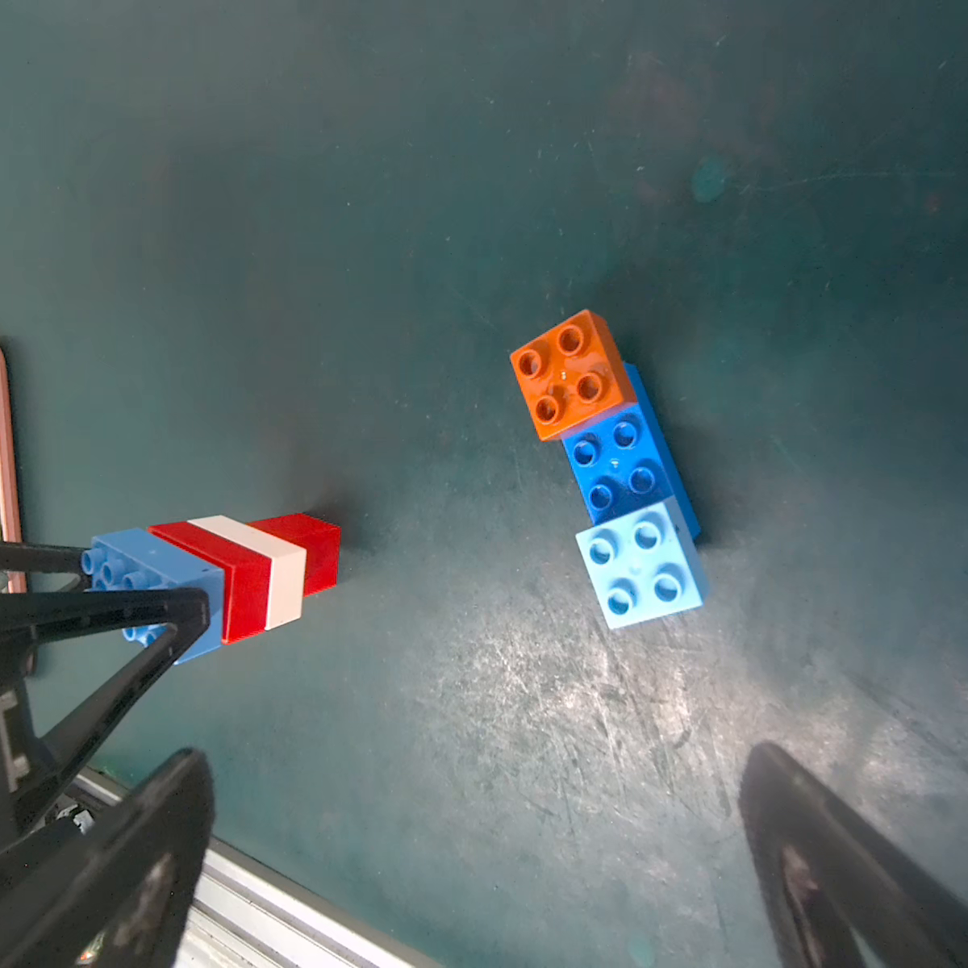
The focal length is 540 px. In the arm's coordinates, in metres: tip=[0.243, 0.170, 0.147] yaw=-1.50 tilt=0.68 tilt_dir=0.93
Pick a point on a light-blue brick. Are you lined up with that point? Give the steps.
Light-blue brick: at (641, 562)
Going straight down, the gripper lands at: (616, 632)
Error right in the picture ~ 0.008 m
Error up in the picture ~ 0.023 m
Picture right, in the arm's axes = (cos(yaw), sin(yaw)) = (cos(-1.50), sin(-1.50)) = (0.071, -0.997)
Picture up, in the arm's axes = (-sin(yaw), cos(yaw)) = (0.997, 0.071)
Move = error right * picture right + error up * picture up = 0.008 * (0.071, -0.997) + 0.023 * (0.997, 0.071) = (0.023, -0.006) m
Target = tip + move = (0.243, 0.170) + (0.023, -0.006) = (0.266, 0.164) m
Distance to move = sqrt(0.023**2 + (-0.006)**2) = 0.024 m
Lined up (within 0.02 m)? 0.024 >= 0.02, so no
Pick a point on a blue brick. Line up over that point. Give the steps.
Blue brick: at (617, 465)
Going straight down, the gripper lands at: (616, 632)
Error right in the picture ~ -0.005 m
Error up in the picture ~ 0.052 m
Picture right, in the arm's axes = (cos(yaw), sin(yaw)) = (cos(-1.50), sin(-1.50)) = (0.071, -0.997)
Picture up, in the arm's axes = (-sin(yaw), cos(yaw)) = (0.997, 0.071)
Move = error right * picture right + error up * picture up = -0.005 * (0.071, -0.997) + 0.052 * (0.997, 0.071) = (0.051, 0.009) m
Target = tip + move = (0.243, 0.170) + (0.051, 0.009) = (0.294, 0.179) m
Distance to move = sqrt(0.051**2 + 0.009**2) = 0.052 m
Already lined up (within 0.02 m)? 0.052 >= 0.02, so no
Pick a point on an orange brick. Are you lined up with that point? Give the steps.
Orange brick: at (573, 373)
Going straight down, the gripper lands at: (616, 632)
Error right in the picture ~ -0.015 m
Error up in the picture ~ 0.080 m
Picture right, in the arm's axes = (cos(yaw), sin(yaw)) = (cos(-1.50), sin(-1.50)) = (0.071, -0.997)
Picture up, in the arm's axes = (-sin(yaw), cos(yaw)) = (0.997, 0.071)
Move = error right * picture right + error up * picture up = -0.015 * (0.071, -0.997) + 0.080 * (0.997, 0.071) = (0.079, 0.021) m
Target = tip + move = (0.243, 0.170) + (0.079, 0.021) = (0.322, 0.191) m
Distance to move = sqrt(0.079**2 + 0.021**2) = 0.082 m
Lined up (within 0.02 m)? 0.082 >= 0.02, so no
